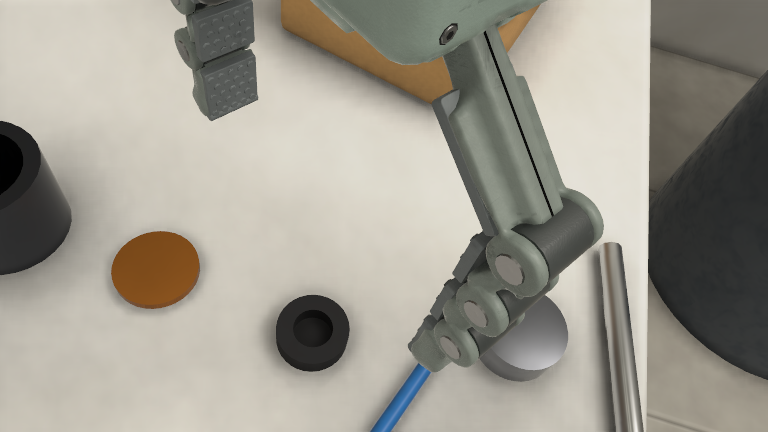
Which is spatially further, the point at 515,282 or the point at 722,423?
the point at 722,423

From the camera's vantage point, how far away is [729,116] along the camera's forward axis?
1.217 metres

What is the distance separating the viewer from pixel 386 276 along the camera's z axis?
1.299ft

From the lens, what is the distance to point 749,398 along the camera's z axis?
1.248 metres

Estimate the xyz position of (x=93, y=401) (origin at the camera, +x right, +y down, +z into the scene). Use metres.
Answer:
(-0.161, 0.103, 0.326)

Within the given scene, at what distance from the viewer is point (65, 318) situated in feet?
1.145

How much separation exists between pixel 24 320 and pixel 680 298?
4.246 ft

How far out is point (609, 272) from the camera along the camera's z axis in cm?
40.8

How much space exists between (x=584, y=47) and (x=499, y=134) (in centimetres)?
49.5

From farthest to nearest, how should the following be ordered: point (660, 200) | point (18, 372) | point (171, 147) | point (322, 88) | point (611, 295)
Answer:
1. point (660, 200)
2. point (322, 88)
3. point (171, 147)
4. point (611, 295)
5. point (18, 372)

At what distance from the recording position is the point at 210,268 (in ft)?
1.248

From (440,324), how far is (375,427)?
19.1 cm

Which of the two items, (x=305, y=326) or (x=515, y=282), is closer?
(x=515, y=282)

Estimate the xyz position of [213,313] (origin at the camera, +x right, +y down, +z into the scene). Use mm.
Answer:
(-105, 60, 364)

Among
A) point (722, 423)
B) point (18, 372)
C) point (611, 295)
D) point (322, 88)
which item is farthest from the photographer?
point (722, 423)

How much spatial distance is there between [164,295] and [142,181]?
0.094 meters

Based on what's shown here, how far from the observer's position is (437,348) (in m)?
0.175

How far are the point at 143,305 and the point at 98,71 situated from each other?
20.9 centimetres

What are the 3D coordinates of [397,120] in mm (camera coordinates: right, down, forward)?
(11, -77, 475)

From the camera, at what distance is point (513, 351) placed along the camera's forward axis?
1.162ft

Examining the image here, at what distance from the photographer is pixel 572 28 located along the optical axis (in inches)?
22.62

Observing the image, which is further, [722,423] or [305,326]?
[722,423]

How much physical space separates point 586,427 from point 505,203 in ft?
0.942
